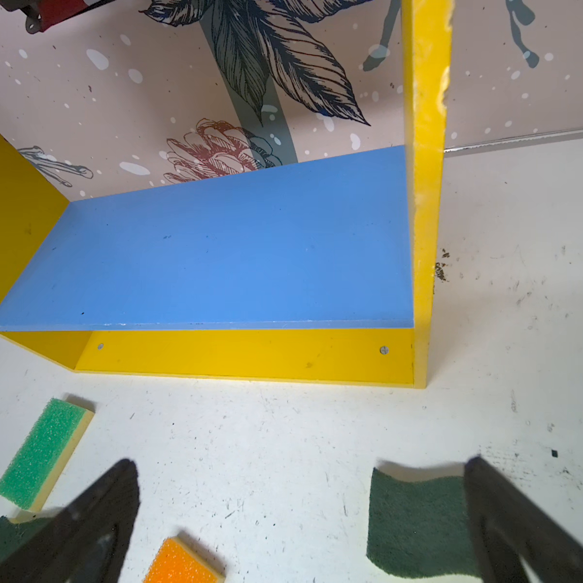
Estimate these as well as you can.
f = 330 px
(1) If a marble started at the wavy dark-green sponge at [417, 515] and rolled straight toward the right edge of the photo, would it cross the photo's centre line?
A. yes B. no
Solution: B. no
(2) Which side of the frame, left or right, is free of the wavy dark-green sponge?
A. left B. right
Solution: A. left
